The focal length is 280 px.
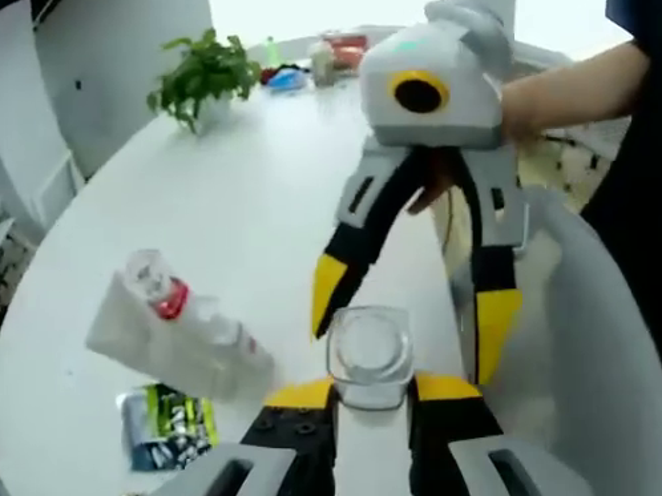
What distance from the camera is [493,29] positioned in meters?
0.09

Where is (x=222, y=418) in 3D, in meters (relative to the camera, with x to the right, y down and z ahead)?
(-0.125, 0.186, 0.255)

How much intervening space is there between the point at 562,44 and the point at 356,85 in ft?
7.61

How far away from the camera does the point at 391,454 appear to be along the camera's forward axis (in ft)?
0.70

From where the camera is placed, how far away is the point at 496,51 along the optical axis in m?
0.10

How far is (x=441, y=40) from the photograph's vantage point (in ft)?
0.31

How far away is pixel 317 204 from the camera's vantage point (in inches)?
18.66

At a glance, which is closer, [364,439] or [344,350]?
[344,350]

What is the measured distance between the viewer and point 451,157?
15.4 centimetres

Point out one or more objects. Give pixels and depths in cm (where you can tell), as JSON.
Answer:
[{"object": "potted plant", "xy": [202, 73], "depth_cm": 65.4}, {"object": "clear cap", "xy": [368, 350]}]

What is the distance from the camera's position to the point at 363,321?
0.306 ft

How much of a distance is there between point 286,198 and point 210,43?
70.6 centimetres

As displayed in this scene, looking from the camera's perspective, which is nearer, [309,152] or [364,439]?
[364,439]

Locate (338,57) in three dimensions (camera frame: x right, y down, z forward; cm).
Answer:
(1.1, -86.3, 107.9)

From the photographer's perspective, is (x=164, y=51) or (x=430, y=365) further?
(x=164, y=51)

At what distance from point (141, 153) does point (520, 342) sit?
1184mm

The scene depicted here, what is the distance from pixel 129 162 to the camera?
804mm

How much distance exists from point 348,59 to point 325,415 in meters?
1.35
